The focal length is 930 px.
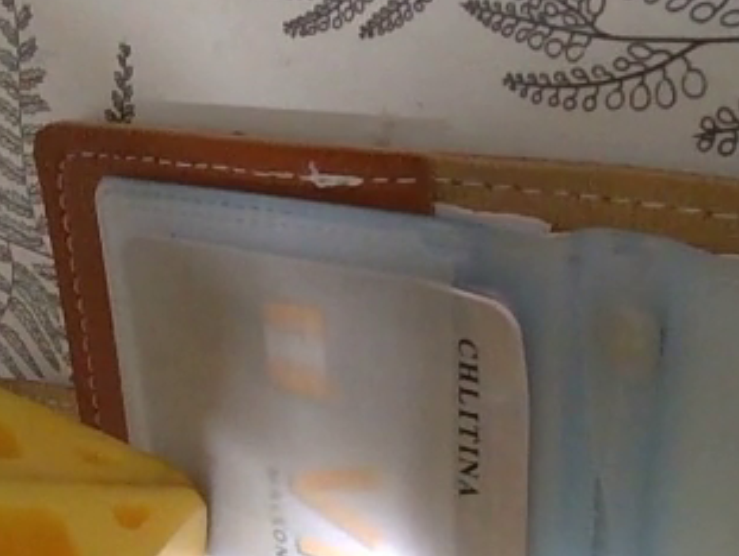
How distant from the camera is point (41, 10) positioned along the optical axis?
4.67 inches

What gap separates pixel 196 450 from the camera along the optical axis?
120mm

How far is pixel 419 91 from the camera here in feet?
0.312

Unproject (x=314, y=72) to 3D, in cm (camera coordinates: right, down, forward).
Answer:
(-0.6, -2.2, 10.1)

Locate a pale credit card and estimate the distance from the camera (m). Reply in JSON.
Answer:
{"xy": [369, 409], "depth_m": 0.102}

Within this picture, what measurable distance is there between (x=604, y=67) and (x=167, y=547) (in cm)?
7.0

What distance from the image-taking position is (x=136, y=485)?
0.370 ft

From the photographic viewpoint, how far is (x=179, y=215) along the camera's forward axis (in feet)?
0.362

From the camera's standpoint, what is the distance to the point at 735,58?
0.079 meters

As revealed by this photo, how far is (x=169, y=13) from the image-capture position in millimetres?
108

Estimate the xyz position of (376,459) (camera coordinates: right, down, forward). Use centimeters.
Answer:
(0.1, 2.0, 10.4)

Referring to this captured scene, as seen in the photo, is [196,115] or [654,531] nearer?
[654,531]

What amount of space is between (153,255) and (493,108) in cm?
4.7

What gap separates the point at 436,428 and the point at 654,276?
28 mm

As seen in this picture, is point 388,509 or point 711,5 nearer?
point 711,5

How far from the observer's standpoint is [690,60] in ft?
0.267
